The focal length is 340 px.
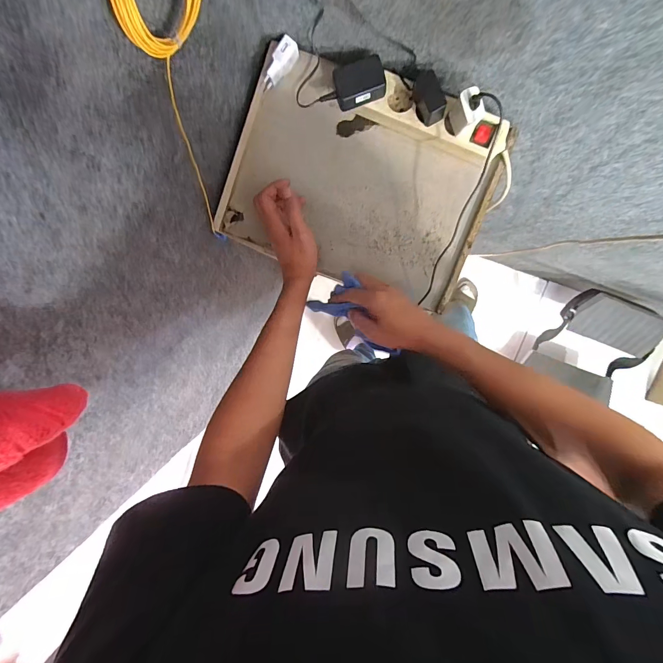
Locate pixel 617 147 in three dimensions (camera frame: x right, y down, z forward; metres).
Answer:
(0.409, -0.263, 0.492)

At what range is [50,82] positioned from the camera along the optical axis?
0.840 feet

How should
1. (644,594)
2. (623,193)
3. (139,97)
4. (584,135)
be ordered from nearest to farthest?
1. (644,594)
2. (139,97)
3. (584,135)
4. (623,193)

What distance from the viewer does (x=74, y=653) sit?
241mm

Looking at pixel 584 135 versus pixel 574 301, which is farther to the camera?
pixel 574 301

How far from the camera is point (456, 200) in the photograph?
537mm

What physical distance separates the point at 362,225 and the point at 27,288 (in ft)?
1.39

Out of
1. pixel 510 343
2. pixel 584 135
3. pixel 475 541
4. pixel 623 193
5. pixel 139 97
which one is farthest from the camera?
pixel 510 343

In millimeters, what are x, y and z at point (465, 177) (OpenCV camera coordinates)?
(209, -240, 536)

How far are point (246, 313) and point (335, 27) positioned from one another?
658 millimetres

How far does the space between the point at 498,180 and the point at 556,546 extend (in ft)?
1.62

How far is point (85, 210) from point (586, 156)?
26.82 inches

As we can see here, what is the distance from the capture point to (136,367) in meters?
0.52

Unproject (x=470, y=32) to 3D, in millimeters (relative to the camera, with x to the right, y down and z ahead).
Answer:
(156, -335, 387)

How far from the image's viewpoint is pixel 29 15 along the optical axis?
22.8cm

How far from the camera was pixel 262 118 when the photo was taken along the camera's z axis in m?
0.54

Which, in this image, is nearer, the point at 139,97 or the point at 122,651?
the point at 122,651

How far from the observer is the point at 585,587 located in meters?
0.18

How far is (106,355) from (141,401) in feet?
0.51

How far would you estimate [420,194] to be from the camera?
542 mm

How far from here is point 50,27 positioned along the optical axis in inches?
9.53

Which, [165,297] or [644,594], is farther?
[165,297]

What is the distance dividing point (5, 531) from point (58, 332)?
225 millimetres
